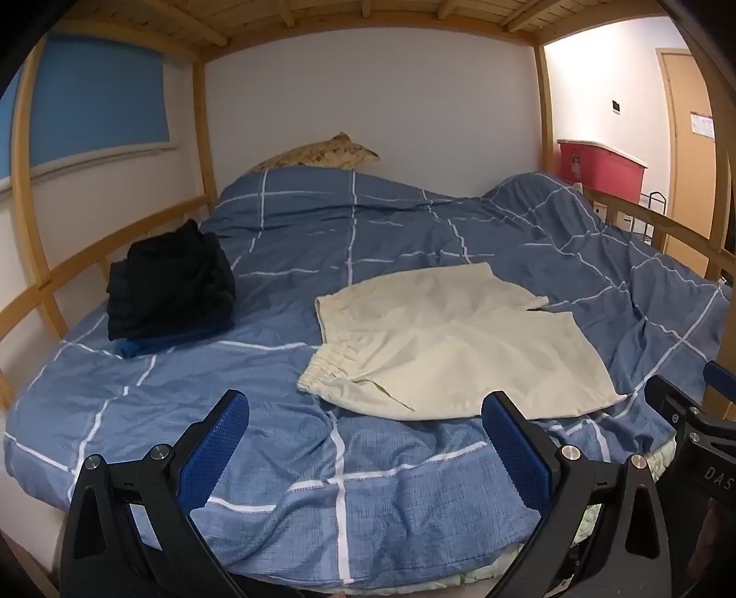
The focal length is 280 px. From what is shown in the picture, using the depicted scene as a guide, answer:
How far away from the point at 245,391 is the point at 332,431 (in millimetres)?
140

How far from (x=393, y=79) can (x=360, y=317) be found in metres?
1.32

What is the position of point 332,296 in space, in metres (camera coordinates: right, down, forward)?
(-0.058, -0.029, 0.508)

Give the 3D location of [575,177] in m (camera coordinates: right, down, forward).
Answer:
(1.120, -0.715, 1.058)

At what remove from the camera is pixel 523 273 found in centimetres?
58.4

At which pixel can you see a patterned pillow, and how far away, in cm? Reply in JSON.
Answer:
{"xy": [322, 154], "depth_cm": 97.8}

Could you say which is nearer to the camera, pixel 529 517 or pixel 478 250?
pixel 529 517

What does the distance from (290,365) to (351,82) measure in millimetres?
1396

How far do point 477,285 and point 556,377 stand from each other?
27.5 cm

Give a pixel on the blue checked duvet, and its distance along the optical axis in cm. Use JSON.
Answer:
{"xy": [322, 239], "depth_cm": 78.2}

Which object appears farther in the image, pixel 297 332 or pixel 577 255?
pixel 577 255

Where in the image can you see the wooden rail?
(92, 258)

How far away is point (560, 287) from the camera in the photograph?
0.51 m

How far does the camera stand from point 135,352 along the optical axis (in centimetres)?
38.4

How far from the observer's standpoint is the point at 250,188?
90.6cm

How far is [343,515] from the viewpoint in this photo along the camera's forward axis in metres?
0.19

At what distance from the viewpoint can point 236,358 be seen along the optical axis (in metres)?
0.38

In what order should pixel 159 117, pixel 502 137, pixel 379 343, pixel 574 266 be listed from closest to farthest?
pixel 379 343, pixel 574 266, pixel 159 117, pixel 502 137

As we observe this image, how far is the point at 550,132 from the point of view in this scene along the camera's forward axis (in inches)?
41.65

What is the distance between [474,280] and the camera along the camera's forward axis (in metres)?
0.55
